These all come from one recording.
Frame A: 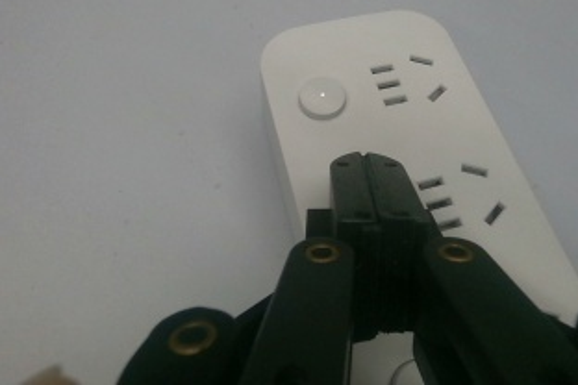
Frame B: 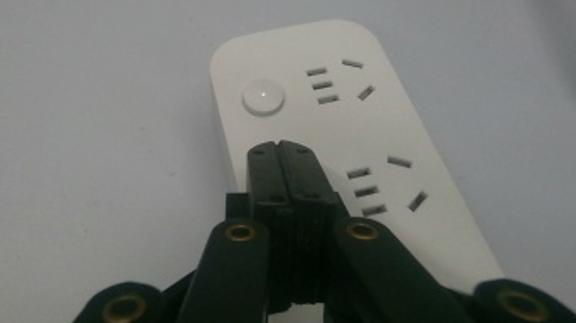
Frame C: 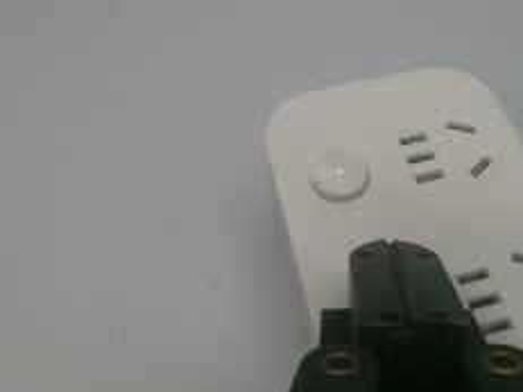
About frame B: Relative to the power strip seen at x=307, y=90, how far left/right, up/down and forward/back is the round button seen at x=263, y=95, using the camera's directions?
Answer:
left 0.7 inches; down 0.1 inches; back 0.1 inches
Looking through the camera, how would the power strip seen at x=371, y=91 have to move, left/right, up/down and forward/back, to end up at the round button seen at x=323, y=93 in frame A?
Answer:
left 0.7 inches; down 0.1 inches; back 0.2 inches
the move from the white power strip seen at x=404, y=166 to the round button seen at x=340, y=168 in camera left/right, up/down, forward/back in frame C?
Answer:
left 0.7 inches; down 0.1 inches; back 0.2 inches
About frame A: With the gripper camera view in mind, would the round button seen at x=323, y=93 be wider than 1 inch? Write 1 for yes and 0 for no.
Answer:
0
